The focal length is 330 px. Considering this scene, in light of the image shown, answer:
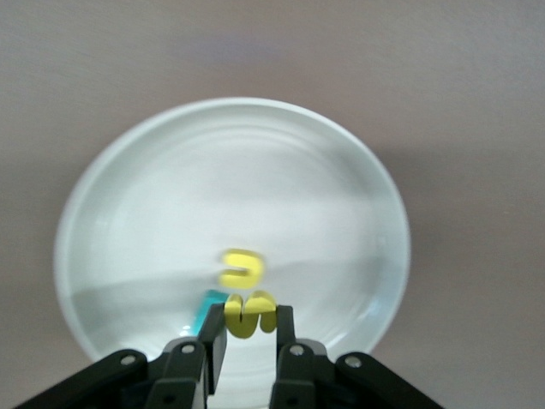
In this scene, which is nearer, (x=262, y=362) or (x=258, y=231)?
(x=258, y=231)

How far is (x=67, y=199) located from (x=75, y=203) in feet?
0.096

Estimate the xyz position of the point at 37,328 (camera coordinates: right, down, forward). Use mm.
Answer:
(-149, 79, 209)

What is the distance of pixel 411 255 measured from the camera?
228 mm

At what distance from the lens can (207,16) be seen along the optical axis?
0.572ft

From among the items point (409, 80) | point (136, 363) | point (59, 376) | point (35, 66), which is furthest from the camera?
point (59, 376)

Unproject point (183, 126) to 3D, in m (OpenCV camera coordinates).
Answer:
(-0.046, -0.040, 0.171)

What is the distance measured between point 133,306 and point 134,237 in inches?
1.80

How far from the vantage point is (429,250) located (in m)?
0.228

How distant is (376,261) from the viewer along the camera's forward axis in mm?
210

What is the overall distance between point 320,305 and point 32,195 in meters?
0.188

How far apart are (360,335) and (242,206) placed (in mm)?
117

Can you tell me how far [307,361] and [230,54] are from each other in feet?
0.510

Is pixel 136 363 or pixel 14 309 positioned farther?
pixel 14 309

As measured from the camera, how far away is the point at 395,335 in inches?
9.59

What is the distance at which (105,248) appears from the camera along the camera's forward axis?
18.9cm

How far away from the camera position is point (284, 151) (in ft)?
0.623

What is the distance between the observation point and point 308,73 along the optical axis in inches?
7.41

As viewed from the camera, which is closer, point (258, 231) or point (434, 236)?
point (258, 231)

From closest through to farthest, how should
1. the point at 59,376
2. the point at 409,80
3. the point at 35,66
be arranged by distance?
the point at 35,66 → the point at 409,80 → the point at 59,376

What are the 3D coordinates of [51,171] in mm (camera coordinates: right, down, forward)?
(-124, -19, 185)

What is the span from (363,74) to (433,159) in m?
0.071

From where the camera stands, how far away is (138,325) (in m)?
0.208
